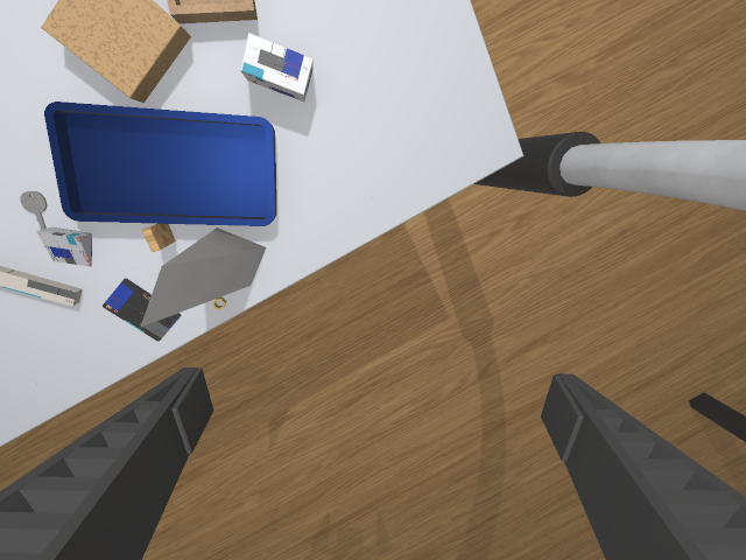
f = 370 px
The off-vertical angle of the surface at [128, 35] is 90 deg.
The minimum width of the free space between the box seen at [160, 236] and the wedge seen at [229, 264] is 4.2 centimetres.
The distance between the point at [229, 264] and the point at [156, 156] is 16.6 centimetres.
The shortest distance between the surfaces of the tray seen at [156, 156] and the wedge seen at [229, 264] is 0.8 centimetres.
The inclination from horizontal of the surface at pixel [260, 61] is 0 deg.
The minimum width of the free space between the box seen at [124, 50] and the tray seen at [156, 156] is 0.8 centimetres.
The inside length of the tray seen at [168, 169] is 22.5 centimetres.
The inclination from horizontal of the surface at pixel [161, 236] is 90 deg.
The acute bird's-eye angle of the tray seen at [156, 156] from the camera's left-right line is 3 deg.
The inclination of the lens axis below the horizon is 70 deg.
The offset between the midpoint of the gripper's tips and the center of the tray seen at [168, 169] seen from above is 18.9 centimetres.
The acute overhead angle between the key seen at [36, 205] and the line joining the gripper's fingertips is 86 deg.
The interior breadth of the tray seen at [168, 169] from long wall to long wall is 11.3 centimetres.
